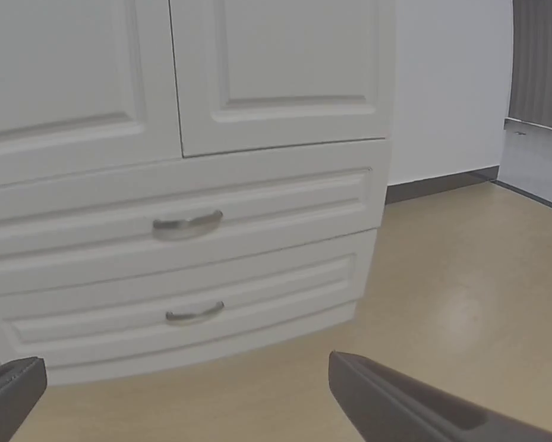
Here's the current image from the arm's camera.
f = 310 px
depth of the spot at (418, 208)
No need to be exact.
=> 147 cm
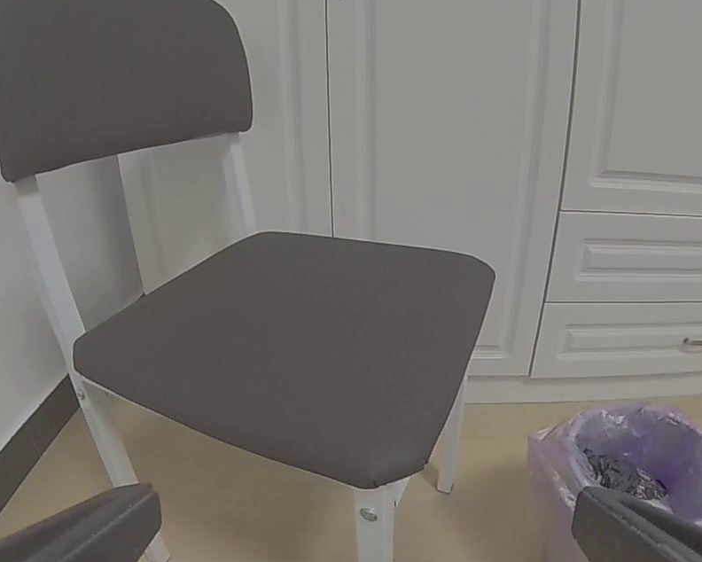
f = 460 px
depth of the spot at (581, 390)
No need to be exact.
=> 93 cm
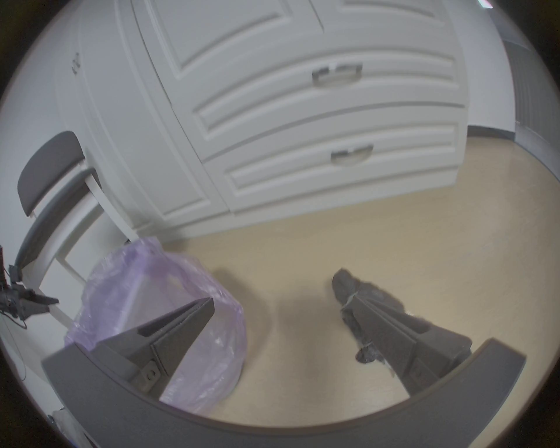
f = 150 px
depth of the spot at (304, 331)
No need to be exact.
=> 24 cm
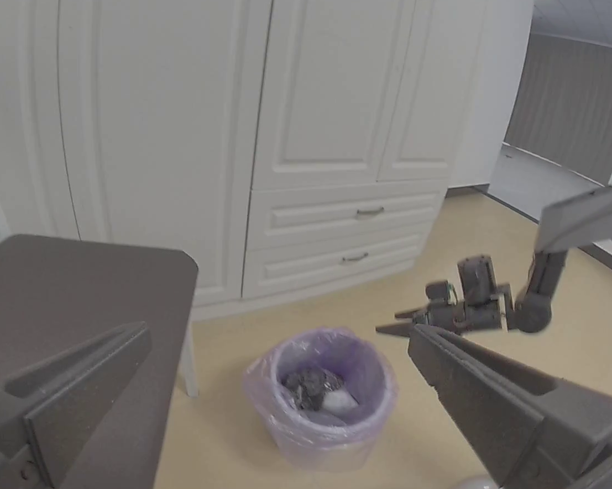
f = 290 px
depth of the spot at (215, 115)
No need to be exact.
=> 52 cm
